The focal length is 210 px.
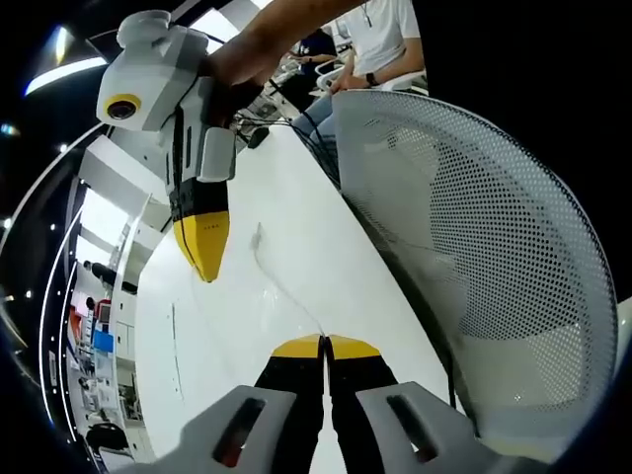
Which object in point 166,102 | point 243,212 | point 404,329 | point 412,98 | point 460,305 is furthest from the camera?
point 243,212

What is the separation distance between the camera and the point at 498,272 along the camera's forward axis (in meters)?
0.131

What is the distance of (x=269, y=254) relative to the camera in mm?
376

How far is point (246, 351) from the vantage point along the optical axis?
0.307m

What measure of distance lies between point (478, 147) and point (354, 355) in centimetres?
16.5

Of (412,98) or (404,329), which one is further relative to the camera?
(404,329)

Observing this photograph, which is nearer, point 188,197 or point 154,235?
point 188,197

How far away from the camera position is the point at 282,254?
0.357 m

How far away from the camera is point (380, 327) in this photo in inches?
8.94

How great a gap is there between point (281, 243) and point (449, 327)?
0.297 m

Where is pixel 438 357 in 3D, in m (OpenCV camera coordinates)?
(0.130, 0.133, 0.177)

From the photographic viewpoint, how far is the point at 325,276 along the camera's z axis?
29.6 cm

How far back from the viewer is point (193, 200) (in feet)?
0.351

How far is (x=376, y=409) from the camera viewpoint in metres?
0.043

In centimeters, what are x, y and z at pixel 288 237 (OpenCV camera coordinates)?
(-5.8, -0.1, 36.7)

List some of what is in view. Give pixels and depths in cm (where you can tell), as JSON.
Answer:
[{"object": "white table", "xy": [227, 336], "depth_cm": 34.3}, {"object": "clear plastic zip bag", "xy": [279, 286]}, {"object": "person", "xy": [381, 44]}]

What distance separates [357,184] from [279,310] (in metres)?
0.227

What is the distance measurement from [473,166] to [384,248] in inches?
7.17
